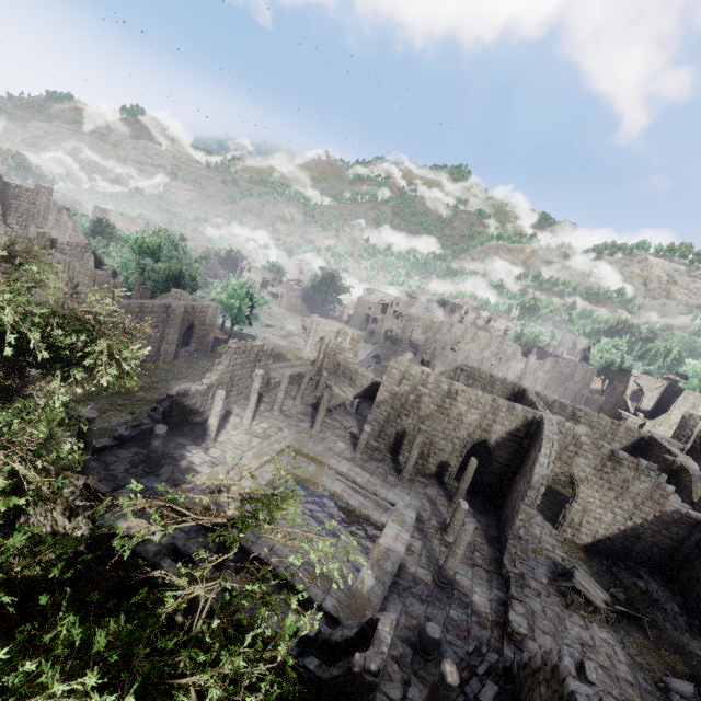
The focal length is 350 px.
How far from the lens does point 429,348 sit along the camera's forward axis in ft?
125

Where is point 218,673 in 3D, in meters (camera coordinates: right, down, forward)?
(-1.29, 3.15, 3.42)

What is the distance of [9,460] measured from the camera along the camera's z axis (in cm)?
517

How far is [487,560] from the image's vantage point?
59.6 ft

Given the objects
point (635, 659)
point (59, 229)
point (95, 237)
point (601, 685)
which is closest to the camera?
point (601, 685)

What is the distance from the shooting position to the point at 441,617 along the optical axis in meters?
13.9

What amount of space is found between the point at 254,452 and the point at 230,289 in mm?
28327

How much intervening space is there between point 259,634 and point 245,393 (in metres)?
23.6

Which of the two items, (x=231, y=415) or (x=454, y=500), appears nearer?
(x=454, y=500)

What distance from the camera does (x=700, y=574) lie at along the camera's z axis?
18500 mm

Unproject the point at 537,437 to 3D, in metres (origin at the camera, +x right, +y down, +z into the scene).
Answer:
(11.24, 5.24, 21.09)

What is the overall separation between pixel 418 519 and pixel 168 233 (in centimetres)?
5169

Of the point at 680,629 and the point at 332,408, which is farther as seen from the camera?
the point at 332,408

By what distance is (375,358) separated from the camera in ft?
224

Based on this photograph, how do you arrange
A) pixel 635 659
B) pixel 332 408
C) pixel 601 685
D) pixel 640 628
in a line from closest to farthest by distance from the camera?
pixel 601 685, pixel 635 659, pixel 640 628, pixel 332 408

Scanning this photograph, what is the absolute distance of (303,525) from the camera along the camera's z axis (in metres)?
16.7

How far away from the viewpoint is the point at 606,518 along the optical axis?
21500mm

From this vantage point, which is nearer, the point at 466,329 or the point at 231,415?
the point at 231,415

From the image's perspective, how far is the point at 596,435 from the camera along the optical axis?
29.5m

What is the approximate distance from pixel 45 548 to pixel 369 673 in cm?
503

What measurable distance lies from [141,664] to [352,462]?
66.8 ft

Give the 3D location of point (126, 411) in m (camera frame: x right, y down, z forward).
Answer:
(-15.34, 4.16, 24.00)

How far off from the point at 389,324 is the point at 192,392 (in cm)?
5937
